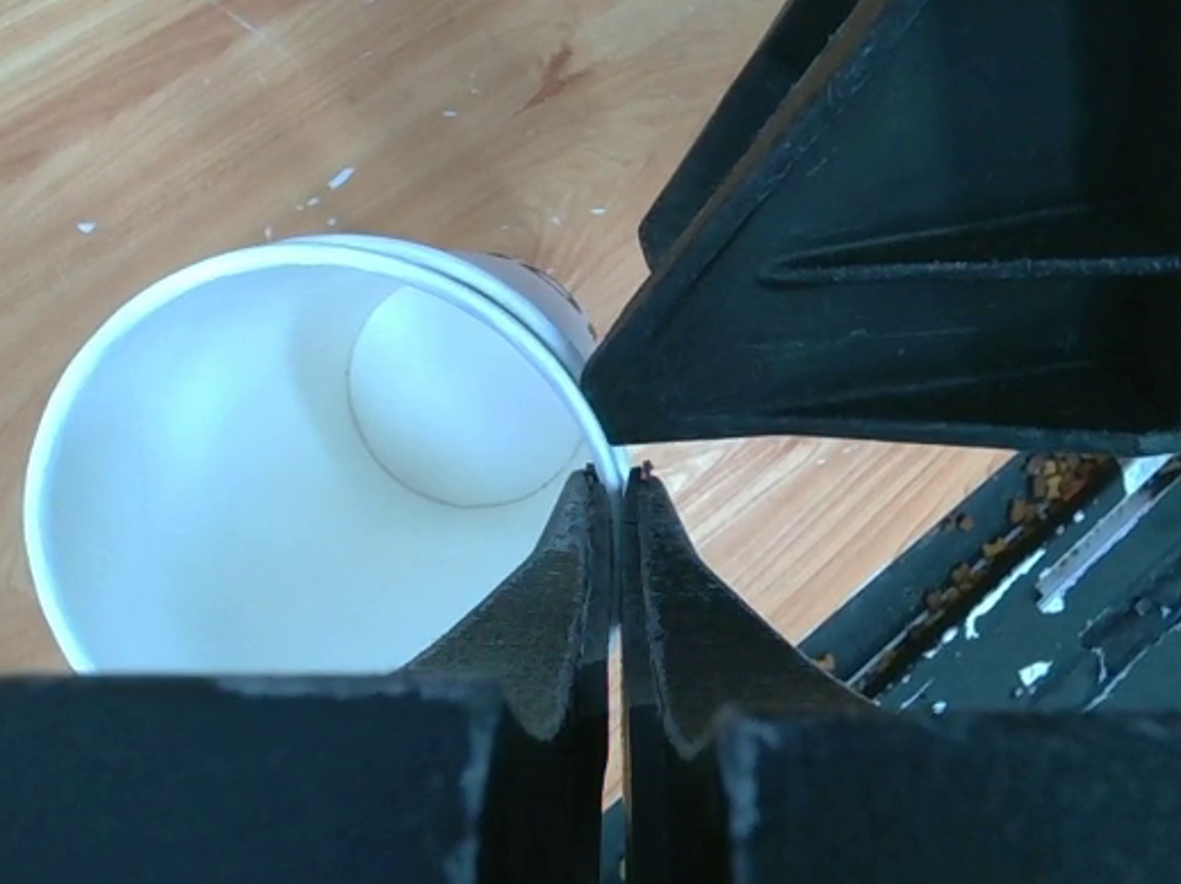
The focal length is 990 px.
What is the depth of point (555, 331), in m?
0.143
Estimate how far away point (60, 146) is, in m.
0.268
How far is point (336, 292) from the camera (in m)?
0.171
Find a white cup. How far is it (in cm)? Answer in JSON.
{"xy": [318, 427], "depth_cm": 18.1}
